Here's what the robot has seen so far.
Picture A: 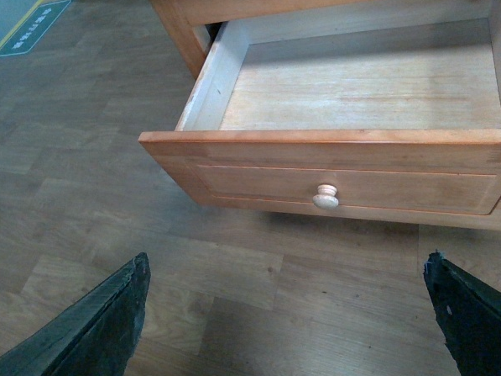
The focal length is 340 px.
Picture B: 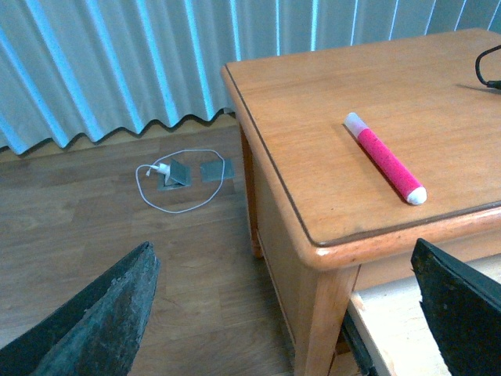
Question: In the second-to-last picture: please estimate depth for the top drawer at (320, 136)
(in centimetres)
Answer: 26.6 cm

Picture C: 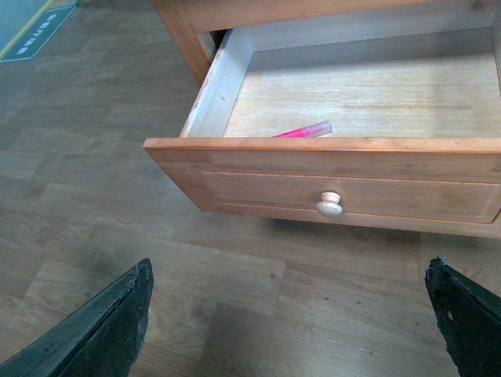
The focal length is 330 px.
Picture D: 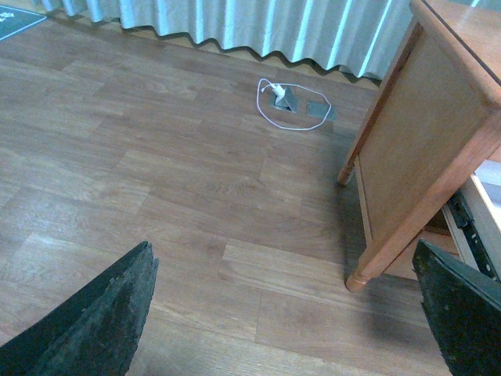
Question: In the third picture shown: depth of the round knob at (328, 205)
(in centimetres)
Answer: 31.2 cm

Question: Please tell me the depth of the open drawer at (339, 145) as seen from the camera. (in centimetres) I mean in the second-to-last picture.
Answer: 26.1 cm

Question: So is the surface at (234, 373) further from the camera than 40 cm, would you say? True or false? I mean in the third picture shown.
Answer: True

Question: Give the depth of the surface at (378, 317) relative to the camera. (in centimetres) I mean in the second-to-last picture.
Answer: 54.9 cm

